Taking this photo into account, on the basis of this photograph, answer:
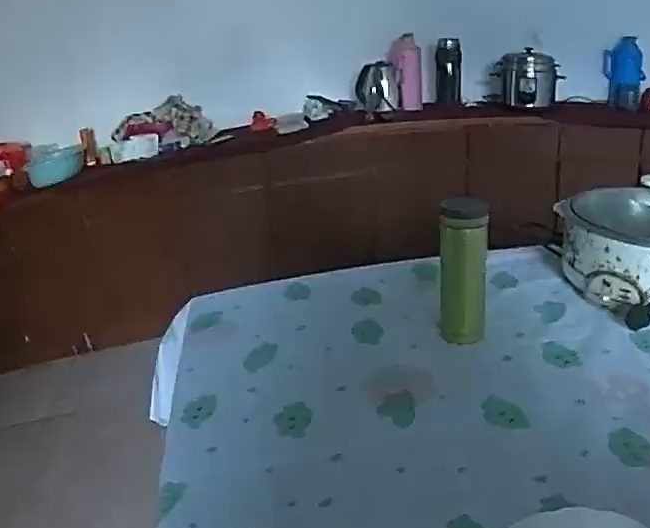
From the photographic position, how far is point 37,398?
7.935 feet

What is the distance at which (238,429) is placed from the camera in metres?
0.683

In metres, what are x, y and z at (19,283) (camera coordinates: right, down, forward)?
(-1.380, -0.007, 2.526)

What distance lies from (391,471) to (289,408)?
16.7 centimetres

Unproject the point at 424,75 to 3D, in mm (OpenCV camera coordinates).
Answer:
(389, -848, 2625)

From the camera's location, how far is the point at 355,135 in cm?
242.3

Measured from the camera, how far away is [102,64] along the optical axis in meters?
2.606

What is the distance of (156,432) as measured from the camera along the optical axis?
2.055 m

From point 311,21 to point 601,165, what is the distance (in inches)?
55.59

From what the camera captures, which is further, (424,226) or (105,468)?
(424,226)

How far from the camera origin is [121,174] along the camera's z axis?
7.926 feet

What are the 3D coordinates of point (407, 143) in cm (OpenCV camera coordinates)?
(30.8, -49.1, 244.4)

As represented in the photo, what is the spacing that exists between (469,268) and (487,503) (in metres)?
0.314

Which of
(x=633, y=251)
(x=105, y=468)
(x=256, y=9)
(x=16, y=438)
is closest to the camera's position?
(x=633, y=251)

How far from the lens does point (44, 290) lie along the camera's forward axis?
255.0cm

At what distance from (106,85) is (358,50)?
3.715 ft

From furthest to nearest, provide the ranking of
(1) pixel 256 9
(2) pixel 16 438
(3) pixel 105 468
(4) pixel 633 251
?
(1) pixel 256 9 → (2) pixel 16 438 → (3) pixel 105 468 → (4) pixel 633 251

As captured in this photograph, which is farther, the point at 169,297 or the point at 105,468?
the point at 169,297

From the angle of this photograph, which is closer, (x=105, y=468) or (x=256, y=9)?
(x=105, y=468)

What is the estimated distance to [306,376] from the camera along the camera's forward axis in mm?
761

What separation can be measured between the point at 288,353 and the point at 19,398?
2.128m

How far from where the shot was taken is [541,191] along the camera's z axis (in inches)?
98.77

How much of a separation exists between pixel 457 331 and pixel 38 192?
2.220 meters
